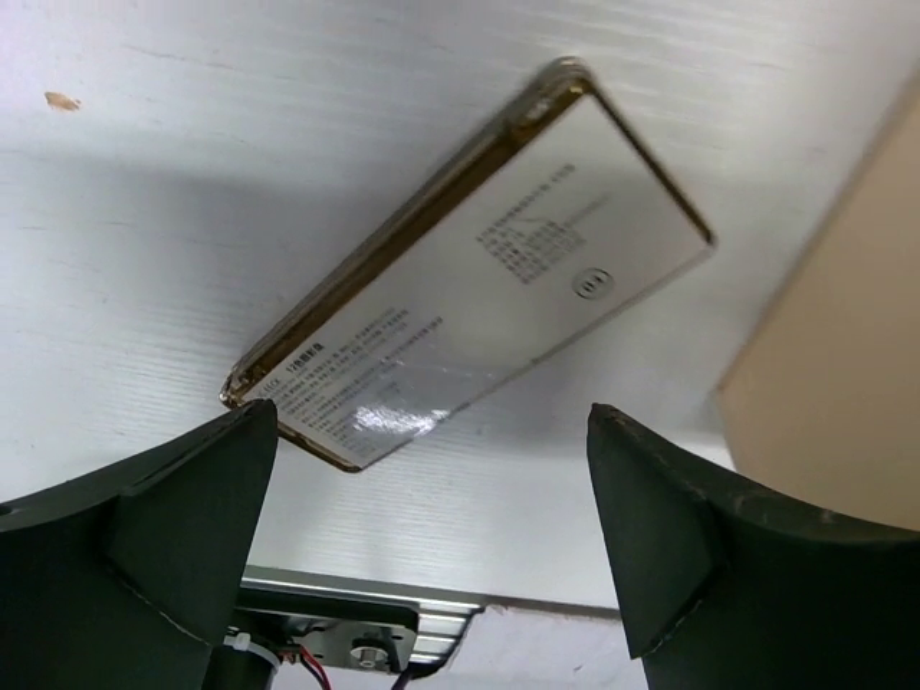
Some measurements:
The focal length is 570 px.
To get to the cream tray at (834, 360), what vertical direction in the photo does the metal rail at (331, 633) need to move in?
up

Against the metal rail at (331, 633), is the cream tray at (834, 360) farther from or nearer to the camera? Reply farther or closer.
closer

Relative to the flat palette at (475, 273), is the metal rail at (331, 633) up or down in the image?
down

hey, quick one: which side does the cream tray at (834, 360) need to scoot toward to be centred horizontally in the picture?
left

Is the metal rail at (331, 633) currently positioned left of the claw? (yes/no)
yes

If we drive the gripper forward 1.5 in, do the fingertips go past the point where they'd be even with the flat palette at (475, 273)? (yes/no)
yes

